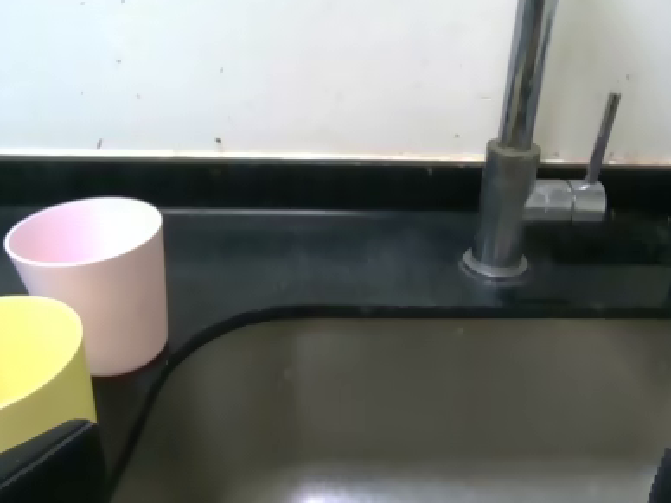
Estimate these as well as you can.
remaining stroke from the gripper tips to the faucet: 30.6 centimetres.
camera depth of the pink cup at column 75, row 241: 31.9 centimetres.
lateral correction for the faucet: Right: 9.6 centimetres.
left or right from the gripper to the pink cup: Left.
the thin lever handle depth estimate: 38.5 centimetres.
end effector lateral offset to the thin lever handle: Right: 15.4 centimetres.
